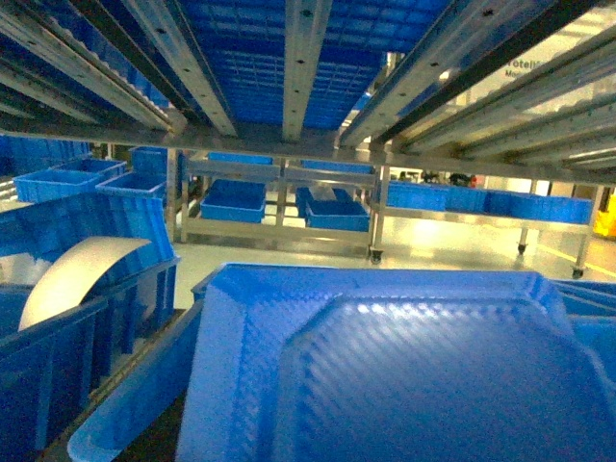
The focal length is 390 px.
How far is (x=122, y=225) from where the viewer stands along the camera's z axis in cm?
72.6

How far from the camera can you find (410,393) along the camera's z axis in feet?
0.24

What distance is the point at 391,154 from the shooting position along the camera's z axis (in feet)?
3.24

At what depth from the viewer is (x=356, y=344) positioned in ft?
0.27

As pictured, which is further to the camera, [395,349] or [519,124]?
[519,124]

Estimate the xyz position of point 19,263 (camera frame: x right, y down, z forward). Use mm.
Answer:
(-480, 35, 626)

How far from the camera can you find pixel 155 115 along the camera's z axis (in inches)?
32.69

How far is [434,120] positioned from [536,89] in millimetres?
332

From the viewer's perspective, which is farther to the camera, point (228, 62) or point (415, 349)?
point (228, 62)

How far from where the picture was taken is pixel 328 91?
0.65 metres

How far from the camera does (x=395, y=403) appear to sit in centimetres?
7.2

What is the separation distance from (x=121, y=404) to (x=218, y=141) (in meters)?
0.76

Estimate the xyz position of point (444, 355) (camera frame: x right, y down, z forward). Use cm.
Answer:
(2.6, 2.4, 8.0)

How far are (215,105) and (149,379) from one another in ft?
1.63

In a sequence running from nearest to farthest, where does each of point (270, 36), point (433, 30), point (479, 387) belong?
point (479, 387) < point (433, 30) < point (270, 36)

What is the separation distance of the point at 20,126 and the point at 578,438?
3.787 ft

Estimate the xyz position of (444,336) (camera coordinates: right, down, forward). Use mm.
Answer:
(28, 21, 84)

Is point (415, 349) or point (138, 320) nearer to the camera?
point (415, 349)

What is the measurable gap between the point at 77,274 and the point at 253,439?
1.885ft

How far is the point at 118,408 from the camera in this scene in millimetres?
273

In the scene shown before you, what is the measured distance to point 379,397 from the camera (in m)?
0.07

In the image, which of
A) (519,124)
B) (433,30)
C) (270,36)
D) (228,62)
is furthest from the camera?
(519,124)
